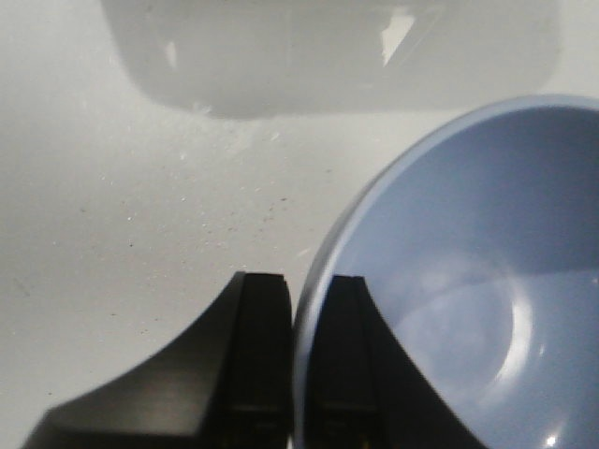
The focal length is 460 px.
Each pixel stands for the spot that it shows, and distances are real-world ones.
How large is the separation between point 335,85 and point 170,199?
0.388ft

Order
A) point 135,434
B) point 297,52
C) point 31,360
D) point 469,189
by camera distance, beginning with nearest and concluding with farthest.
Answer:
point 135,434
point 469,189
point 31,360
point 297,52

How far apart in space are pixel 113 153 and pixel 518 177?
0.206 meters

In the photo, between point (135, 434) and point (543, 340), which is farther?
point (543, 340)

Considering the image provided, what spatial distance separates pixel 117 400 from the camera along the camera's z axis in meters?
0.067

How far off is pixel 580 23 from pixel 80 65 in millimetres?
315

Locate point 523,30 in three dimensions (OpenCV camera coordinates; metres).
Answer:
(0.144, -0.112, 0.299)

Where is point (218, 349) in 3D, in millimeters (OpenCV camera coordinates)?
(-14, 26, 81)

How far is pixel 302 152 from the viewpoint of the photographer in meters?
0.268

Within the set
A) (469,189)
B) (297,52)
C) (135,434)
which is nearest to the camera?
(135,434)

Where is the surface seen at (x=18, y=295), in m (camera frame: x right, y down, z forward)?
(-0.145, 0.047, 0.238)

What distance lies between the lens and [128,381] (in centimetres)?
7.2

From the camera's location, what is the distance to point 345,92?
0.278 metres

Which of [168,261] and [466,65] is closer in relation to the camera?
[168,261]

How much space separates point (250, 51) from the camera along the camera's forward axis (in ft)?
0.905

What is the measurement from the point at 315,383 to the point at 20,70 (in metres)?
0.263

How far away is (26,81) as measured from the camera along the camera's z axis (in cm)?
25.9

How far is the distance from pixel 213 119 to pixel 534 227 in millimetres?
179

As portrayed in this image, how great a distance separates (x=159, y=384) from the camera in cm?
7.1

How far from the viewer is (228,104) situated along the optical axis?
0.269 m

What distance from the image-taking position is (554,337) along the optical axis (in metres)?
0.162

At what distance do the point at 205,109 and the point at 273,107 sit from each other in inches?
1.56

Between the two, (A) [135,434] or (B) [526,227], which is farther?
(B) [526,227]
